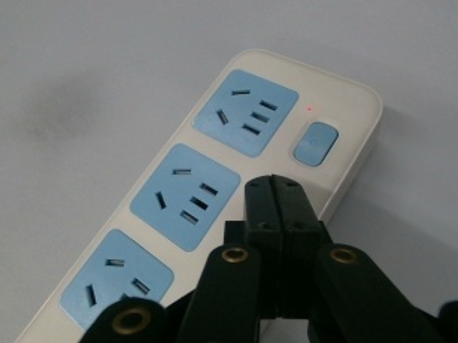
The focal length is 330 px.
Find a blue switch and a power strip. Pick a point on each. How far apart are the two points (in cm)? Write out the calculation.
Blue switch: pixel (315, 145), depth ≈ 12.0 cm
Power strip: pixel (282, 120), depth ≈ 12.7 cm
Offset across the image ≈ 1.5 cm
Depth offset = 12.7 - 12.0 = 0.7 cm
Straight-line distance = sqrt(offset across the image^2 + depth offset^2) = sqrt(1.5^2 + 0.7^2) = 1.7 cm
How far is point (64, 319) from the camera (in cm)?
11.5
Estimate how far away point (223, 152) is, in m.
0.127
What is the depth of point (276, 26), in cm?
18.6
